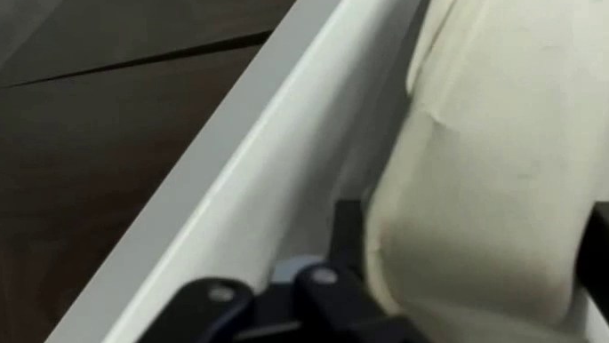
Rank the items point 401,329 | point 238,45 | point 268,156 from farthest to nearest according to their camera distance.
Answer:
1. point 238,45
2. point 268,156
3. point 401,329

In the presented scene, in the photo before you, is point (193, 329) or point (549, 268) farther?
point (549, 268)

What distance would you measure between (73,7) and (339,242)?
2.951 feet

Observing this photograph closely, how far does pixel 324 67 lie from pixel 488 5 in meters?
0.088

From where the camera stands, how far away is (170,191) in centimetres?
22.9

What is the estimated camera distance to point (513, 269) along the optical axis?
0.495 feet

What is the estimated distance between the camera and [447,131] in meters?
0.160

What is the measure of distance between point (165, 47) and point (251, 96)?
7.88 inches

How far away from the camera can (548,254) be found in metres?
0.150

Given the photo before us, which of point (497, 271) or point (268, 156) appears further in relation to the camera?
point (268, 156)

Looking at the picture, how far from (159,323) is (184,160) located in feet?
0.436

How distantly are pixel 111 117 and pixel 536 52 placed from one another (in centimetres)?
29.8

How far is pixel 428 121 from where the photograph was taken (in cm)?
16.2

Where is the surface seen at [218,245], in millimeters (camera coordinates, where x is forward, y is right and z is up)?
(219, -28, -25)

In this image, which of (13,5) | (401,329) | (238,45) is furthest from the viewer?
(13,5)

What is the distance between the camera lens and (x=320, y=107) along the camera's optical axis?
24.4 centimetres

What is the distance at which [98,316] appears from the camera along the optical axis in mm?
204

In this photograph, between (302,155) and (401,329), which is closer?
(401,329)

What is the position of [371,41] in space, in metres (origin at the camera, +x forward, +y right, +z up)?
(0.258, 0.027, 0.052)

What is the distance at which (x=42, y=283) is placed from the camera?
306mm

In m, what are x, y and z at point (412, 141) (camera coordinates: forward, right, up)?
(0.162, 0.027, 0.008)

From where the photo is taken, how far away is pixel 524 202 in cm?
15.3
